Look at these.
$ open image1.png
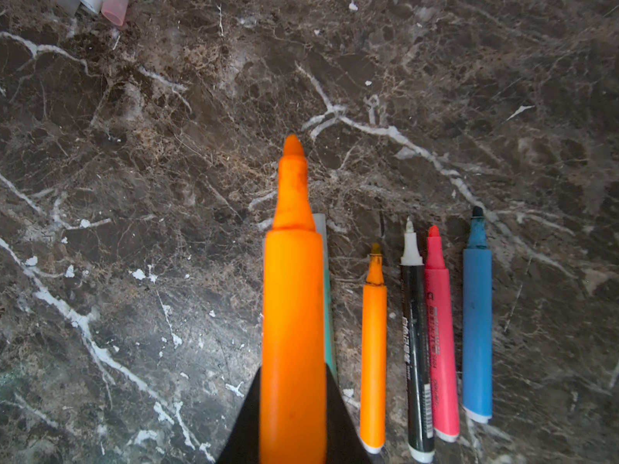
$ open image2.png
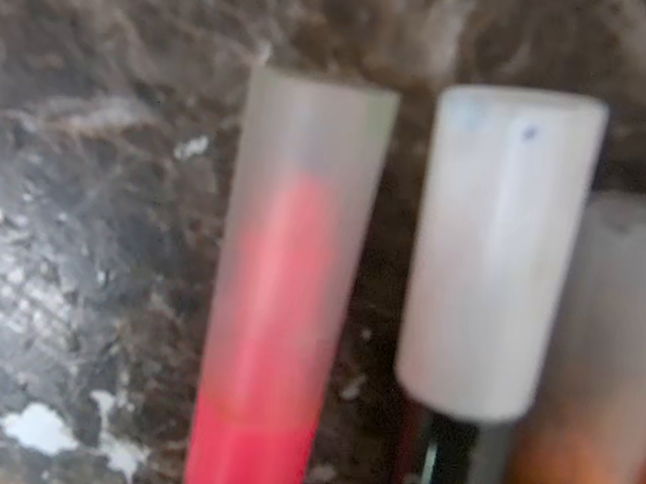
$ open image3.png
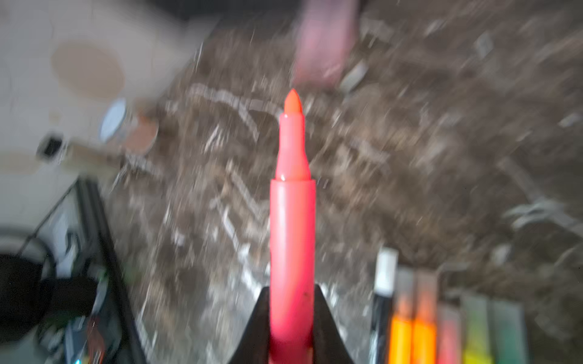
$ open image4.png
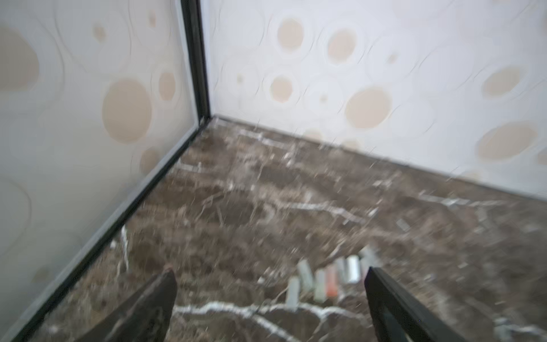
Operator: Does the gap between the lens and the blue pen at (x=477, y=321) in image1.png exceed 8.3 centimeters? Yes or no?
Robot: yes
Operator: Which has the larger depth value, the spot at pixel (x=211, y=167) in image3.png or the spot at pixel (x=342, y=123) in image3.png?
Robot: the spot at pixel (x=211, y=167) in image3.png
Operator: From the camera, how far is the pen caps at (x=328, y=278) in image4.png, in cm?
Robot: 28.4 centimeters
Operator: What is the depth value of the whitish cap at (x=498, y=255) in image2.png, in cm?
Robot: 6.8 centimeters
